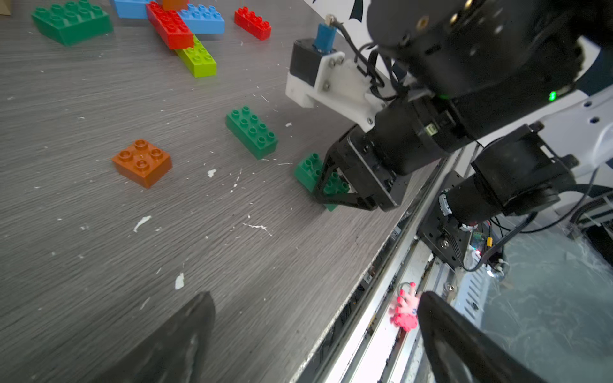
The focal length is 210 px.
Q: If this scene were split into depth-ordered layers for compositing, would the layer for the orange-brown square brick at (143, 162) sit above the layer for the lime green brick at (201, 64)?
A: yes
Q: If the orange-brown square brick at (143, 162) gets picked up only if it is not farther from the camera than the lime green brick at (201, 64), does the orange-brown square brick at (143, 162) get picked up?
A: yes
